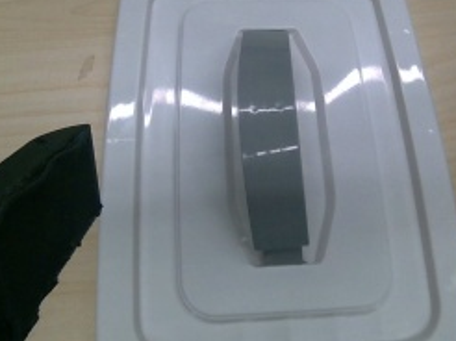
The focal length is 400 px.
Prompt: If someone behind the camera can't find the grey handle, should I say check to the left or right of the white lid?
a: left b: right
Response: b

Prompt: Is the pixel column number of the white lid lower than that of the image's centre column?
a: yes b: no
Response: a

